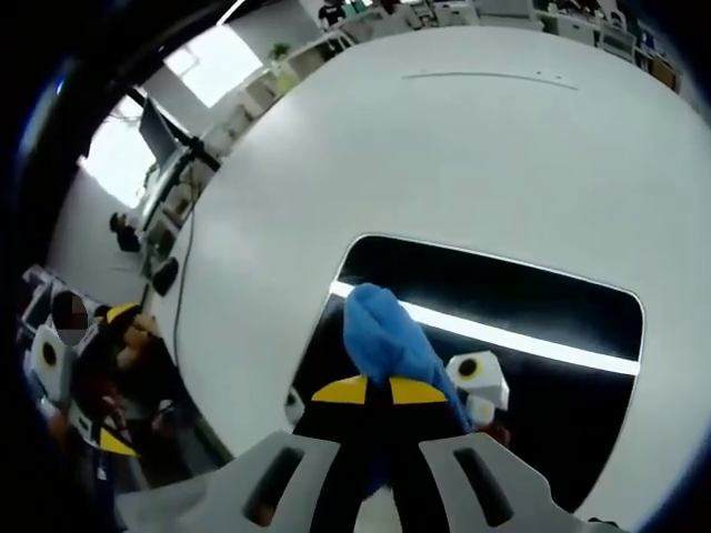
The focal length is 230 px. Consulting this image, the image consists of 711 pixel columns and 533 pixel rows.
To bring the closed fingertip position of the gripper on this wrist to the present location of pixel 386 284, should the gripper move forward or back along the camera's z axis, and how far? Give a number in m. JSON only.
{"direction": "forward", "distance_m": 0.031}

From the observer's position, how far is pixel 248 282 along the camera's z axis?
0.232 metres

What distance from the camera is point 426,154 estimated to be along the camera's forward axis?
0.200m

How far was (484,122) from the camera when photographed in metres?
0.189

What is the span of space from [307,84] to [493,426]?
0.829 metres

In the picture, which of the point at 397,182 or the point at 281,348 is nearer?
the point at 281,348

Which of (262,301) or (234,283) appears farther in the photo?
(234,283)

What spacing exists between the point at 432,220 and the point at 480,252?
0.045m

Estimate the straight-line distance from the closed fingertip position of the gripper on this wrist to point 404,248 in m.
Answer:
0.082

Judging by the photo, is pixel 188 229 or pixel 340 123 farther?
pixel 188 229

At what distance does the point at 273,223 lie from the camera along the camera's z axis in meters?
0.252

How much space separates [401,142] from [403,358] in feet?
0.704

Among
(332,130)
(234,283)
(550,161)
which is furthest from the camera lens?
(332,130)

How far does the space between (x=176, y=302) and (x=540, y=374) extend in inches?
19.25

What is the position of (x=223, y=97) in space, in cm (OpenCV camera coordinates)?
(-275.0, -335.4, 289.9)

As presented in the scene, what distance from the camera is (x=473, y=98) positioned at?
21.3cm

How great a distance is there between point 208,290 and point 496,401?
0.337 m

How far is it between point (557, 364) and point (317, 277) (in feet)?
0.611

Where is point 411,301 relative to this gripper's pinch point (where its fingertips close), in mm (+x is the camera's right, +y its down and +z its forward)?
(17, -36, 19)

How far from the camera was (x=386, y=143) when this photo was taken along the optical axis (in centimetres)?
23.1

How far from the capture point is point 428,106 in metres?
0.236

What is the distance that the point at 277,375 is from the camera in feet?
0.558

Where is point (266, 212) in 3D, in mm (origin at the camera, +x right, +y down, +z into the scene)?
(-129, -75, 272)

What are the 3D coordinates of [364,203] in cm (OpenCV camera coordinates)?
(-0.2, -6.1, 20.4)

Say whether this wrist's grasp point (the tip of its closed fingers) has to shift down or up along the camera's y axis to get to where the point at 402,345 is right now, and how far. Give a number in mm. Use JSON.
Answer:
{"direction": "up", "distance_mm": 18}

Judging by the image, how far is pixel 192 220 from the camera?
0.423 meters

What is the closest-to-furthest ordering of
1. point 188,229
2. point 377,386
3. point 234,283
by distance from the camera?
point 377,386, point 234,283, point 188,229
